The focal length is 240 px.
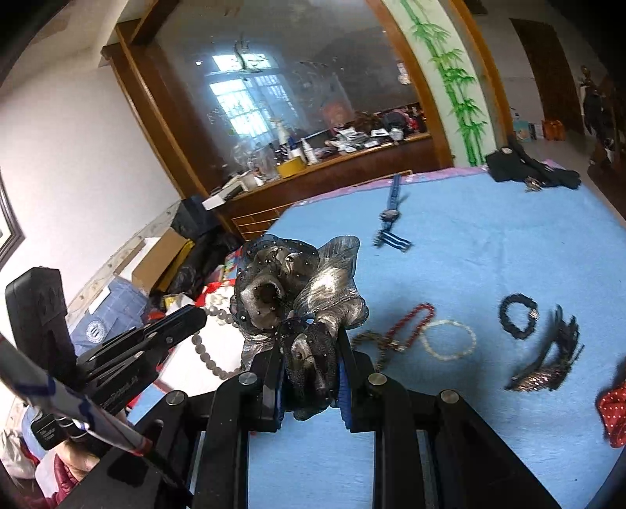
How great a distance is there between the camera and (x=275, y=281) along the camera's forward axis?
11.4cm

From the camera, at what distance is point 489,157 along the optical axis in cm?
40.2

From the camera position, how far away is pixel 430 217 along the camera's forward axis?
409 millimetres

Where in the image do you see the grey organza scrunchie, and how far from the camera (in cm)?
(297, 290), 11.7 cm

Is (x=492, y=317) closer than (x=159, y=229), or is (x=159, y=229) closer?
(x=492, y=317)

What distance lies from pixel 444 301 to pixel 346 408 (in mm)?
244

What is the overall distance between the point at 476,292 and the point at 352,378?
10.03 inches

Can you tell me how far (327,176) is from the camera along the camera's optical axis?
83.3 centimetres

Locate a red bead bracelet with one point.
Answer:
(410, 323)

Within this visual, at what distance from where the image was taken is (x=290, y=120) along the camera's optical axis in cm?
92.5

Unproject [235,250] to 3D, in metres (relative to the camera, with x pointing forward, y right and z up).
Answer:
(1.323, -0.416, 0.113)

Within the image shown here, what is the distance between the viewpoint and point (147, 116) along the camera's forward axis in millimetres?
1052

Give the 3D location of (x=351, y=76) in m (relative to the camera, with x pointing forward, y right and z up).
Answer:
(0.676, 0.159, 0.730)

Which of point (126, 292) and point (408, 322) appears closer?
point (408, 322)

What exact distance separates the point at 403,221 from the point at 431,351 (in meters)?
0.29

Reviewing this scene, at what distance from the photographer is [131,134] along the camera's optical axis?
1.14m

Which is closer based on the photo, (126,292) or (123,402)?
(123,402)

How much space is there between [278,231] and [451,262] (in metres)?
0.48

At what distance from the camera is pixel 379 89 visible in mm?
669
